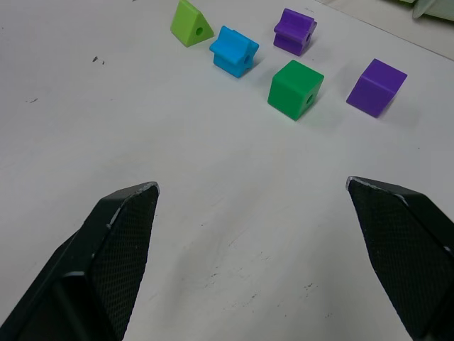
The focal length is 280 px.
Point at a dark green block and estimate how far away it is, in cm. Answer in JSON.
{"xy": [295, 87], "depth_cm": 20.3}
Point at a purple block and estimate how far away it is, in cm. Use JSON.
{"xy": [380, 82], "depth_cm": 20.7}
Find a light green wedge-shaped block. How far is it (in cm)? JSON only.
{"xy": [189, 28], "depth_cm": 25.3}
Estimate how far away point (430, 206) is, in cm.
7.1
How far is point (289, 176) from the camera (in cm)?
18.7
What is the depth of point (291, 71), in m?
0.211
